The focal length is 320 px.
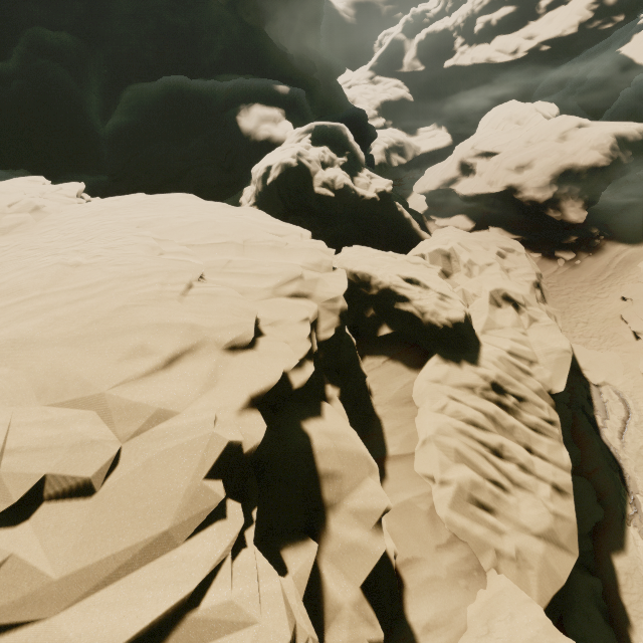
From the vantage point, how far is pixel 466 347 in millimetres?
12266

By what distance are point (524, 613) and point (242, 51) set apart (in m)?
42.8

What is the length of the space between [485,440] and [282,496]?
7221 mm

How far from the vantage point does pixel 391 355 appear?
1209cm

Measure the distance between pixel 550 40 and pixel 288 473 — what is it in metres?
50.5

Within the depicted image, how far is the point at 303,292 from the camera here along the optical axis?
9828mm

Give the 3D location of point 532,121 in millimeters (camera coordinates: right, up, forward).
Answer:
(19220, 18216, 29219)

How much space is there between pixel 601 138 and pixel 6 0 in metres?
44.2

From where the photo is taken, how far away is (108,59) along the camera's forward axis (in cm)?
2675

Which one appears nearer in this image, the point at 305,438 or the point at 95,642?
the point at 95,642

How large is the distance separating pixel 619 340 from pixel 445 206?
63.6 ft

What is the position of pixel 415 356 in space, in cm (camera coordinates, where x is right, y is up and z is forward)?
(352, -130, 1204)

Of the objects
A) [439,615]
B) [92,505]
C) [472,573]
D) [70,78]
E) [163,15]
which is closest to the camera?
[92,505]

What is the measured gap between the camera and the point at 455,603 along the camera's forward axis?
719cm

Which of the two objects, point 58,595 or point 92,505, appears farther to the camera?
point 92,505

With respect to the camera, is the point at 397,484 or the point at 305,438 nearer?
the point at 305,438

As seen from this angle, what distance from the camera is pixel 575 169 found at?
966 inches

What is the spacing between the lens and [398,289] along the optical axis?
12492 millimetres

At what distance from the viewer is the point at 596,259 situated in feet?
72.4

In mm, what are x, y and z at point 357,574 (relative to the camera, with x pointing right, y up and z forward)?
(660, -4673, 5945)

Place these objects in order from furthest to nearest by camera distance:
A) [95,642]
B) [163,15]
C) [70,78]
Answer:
[163,15]
[70,78]
[95,642]

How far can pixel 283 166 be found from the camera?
16.3 metres

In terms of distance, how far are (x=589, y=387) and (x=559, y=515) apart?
8.57 metres
